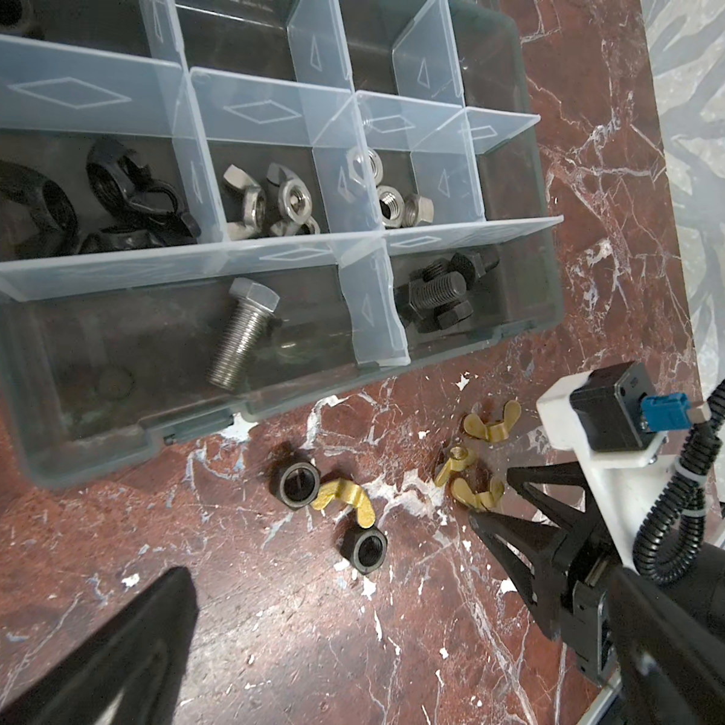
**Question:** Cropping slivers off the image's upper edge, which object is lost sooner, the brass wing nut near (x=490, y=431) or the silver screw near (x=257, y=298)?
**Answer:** the silver screw

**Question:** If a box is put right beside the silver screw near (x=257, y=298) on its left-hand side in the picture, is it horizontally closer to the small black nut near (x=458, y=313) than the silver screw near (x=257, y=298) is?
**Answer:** no

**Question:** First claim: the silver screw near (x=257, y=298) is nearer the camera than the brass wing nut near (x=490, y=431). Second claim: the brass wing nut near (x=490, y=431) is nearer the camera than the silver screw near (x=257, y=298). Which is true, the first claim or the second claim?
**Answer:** the first claim

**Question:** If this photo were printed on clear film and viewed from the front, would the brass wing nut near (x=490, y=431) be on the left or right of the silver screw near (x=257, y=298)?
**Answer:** right

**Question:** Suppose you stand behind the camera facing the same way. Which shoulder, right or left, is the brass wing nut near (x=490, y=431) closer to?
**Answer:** right

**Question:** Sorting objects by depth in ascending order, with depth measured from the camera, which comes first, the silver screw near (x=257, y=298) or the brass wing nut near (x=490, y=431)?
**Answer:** the silver screw

